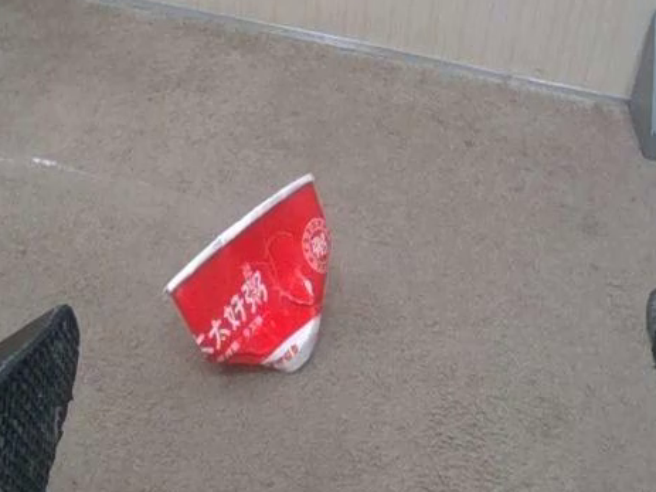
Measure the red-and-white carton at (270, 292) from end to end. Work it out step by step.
Physical span: about 13.5 cm
Endpoints: (199, 347), (331, 247)
Span in the image = sqrt((331 - 199)^2 + (347 - 247)^2) = 166 px
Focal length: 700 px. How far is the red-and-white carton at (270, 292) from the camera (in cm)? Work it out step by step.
Distance from the camera = focal length * physical span / span in the image = 700 * 13.5 / 166 = 56.9 cm
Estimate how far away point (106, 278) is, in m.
0.644
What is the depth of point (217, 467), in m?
0.510
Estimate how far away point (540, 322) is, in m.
0.647
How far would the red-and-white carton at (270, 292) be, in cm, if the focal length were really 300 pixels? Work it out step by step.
Distance from the camera = focal length * physical span / span in the image = 300 * 13.5 / 166 = 24.4 cm
